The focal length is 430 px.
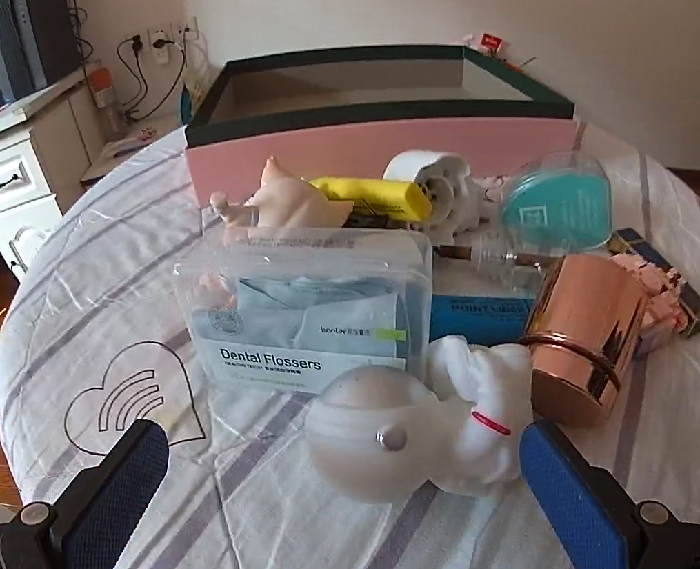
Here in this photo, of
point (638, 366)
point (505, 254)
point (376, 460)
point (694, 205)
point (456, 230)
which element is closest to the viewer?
point (376, 460)

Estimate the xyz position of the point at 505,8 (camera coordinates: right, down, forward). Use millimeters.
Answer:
(582, -1029, 1261)

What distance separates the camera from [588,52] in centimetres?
138.4

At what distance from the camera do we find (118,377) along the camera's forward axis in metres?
0.170

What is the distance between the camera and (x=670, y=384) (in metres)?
0.149

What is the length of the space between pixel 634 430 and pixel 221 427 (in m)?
0.164

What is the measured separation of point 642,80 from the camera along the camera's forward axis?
4.838ft

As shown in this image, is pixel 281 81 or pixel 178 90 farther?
pixel 178 90

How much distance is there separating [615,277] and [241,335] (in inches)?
5.45

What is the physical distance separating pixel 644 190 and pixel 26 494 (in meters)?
0.443

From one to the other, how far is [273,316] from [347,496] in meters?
0.065

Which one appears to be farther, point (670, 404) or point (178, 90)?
point (178, 90)

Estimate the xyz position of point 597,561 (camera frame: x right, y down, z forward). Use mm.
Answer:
(50, 55, 61)

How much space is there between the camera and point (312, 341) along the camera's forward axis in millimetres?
145

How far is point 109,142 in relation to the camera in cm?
120.6

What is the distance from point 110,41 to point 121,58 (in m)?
0.086

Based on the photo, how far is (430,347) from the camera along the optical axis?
0.444 feet

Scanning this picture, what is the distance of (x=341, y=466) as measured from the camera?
0.111 m

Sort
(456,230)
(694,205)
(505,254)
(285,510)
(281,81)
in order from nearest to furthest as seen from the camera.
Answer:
(285,510)
(505,254)
(456,230)
(694,205)
(281,81)

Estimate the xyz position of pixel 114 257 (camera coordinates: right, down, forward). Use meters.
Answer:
(-0.148, -0.018, 0.239)

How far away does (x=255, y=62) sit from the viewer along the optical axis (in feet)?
1.389

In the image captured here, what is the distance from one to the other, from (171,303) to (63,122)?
3.704 ft

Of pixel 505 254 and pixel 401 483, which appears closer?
pixel 401 483
